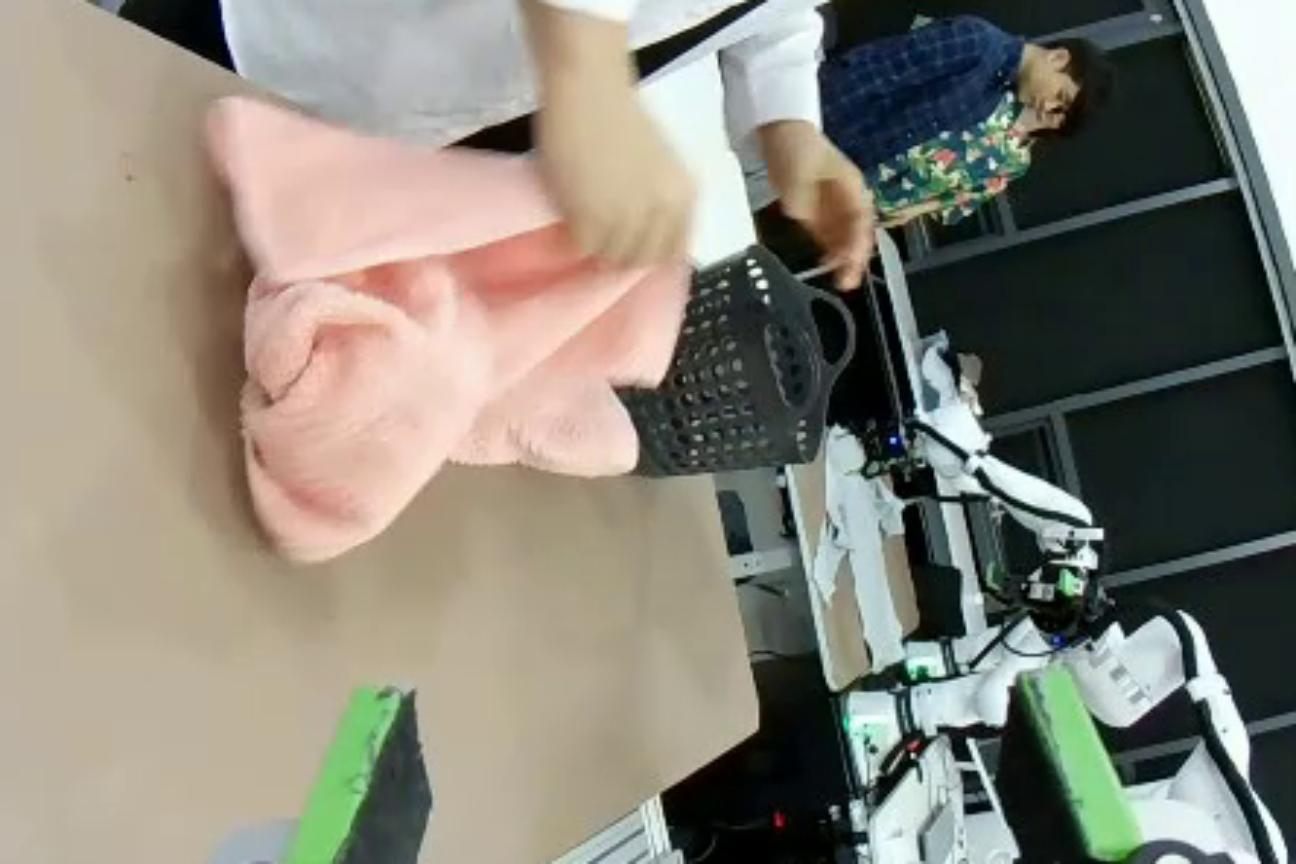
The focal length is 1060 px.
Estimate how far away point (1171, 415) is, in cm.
349.4
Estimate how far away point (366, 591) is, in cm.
67.8
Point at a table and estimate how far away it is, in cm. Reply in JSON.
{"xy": [21, 424], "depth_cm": 44.5}
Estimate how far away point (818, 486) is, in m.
2.363
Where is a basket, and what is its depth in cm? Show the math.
Pixel: (734, 369)
Edge pixels: (718, 264), (736, 470)
Span in the image = √((736 - 718)² + (470 - 264)²) = 207 px
True span ≈ 21.3 cm
Distance = focal length · true span / span in the image = 1060 · 21.3 / 207 = 109.1 cm
